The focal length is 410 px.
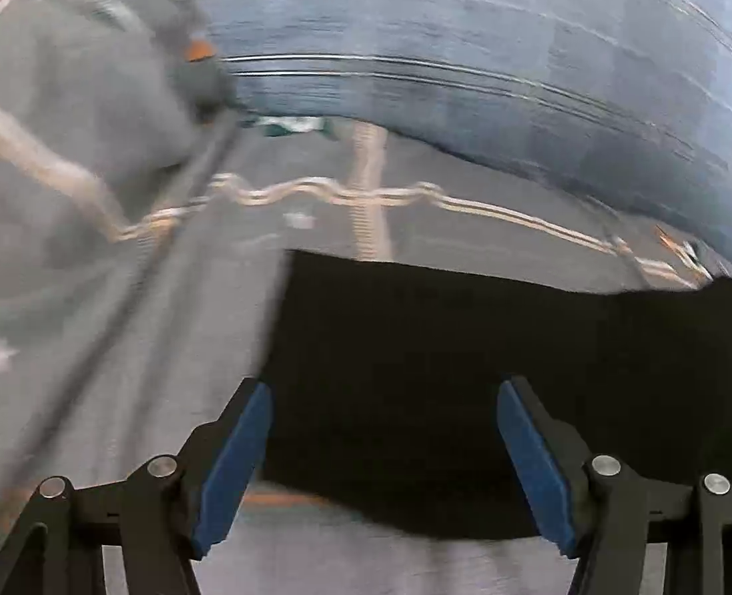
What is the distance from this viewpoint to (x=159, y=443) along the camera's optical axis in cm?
16.0

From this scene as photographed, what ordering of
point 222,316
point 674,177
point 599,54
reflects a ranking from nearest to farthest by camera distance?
1. point 222,316
2. point 599,54
3. point 674,177

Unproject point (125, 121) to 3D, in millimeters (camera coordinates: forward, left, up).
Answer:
(226, 166, 117)

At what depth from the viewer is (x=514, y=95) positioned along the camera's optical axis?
1.058ft

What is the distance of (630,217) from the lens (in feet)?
1.26

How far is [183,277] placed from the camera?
21.3 centimetres

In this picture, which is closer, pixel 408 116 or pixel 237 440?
pixel 237 440

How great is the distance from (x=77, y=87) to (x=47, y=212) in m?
0.10

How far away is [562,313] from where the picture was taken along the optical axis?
23.0 cm

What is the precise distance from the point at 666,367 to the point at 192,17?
1.485 feet

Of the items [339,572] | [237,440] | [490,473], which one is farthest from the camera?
[490,473]

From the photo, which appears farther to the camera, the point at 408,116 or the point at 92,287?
the point at 408,116

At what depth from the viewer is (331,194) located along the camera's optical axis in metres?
0.28

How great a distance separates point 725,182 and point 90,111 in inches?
25.16

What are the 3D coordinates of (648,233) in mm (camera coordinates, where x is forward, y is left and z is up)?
(370, -310, 67)

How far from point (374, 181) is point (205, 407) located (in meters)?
0.20

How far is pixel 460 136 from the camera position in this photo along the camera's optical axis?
35.6 centimetres

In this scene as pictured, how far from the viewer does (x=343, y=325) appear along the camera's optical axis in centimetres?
21.4

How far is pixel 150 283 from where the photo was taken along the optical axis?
207 mm

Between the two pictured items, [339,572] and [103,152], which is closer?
[339,572]

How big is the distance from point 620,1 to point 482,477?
416 millimetres

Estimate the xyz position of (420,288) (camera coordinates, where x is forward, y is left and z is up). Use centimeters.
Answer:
(23.2, -3.1, 0.5)

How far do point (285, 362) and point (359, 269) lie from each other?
0.07m
